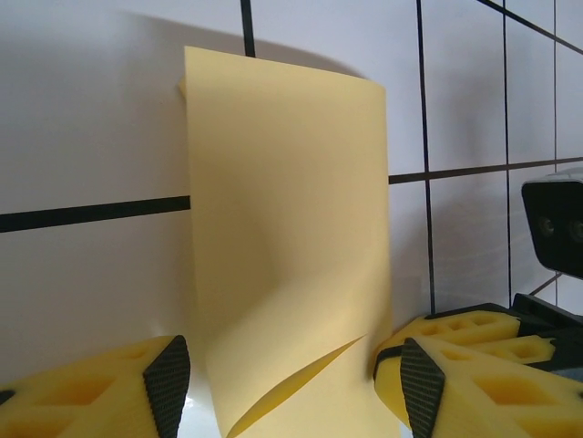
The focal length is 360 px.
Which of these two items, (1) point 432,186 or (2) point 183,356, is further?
(1) point 432,186

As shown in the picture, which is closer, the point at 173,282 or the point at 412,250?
the point at 173,282

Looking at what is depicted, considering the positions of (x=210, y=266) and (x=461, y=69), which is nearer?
(x=210, y=266)

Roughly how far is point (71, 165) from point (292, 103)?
70 millimetres

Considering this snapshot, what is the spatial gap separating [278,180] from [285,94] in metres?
0.029

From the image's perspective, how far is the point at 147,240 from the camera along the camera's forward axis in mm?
97

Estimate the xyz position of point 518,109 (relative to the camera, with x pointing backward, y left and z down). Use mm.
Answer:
(-251, -161, -78)

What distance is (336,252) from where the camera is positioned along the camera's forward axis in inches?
5.45

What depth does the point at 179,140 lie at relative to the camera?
10.2cm

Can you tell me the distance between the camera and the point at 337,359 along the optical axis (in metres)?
0.141

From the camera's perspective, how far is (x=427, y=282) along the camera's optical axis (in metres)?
0.184

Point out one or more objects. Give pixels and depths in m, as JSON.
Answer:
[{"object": "sheet", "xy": [282, 228], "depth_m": 0.121}]

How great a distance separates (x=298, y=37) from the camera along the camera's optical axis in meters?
0.127

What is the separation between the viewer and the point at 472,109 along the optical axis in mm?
209

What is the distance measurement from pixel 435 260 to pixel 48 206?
0.171 m

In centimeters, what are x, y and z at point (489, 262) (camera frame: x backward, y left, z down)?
(-23.0, -12.8, 2.6)

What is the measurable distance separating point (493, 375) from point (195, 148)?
0.090 m

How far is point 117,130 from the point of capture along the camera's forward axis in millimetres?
92
